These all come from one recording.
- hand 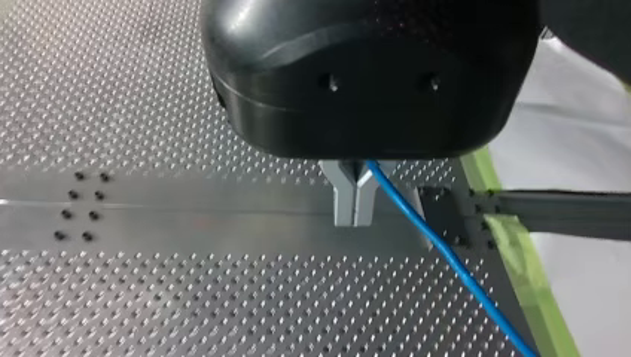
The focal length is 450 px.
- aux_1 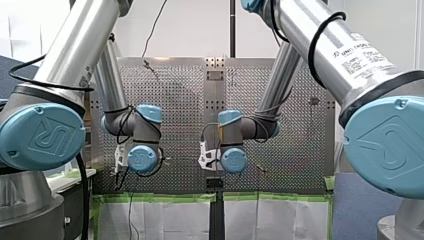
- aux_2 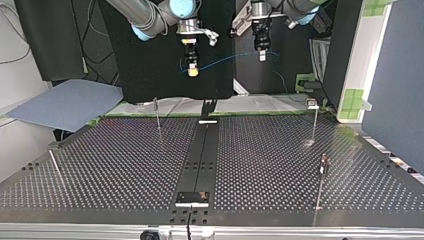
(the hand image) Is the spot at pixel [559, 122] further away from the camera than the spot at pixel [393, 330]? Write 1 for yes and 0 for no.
1
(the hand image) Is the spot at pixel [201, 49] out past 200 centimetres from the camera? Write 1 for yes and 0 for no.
0
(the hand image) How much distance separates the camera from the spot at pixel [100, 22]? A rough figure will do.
78 centimetres.
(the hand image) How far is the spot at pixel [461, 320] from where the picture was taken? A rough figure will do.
53 centimetres.
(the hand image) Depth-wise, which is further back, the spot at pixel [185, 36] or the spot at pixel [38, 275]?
The spot at pixel [185, 36].
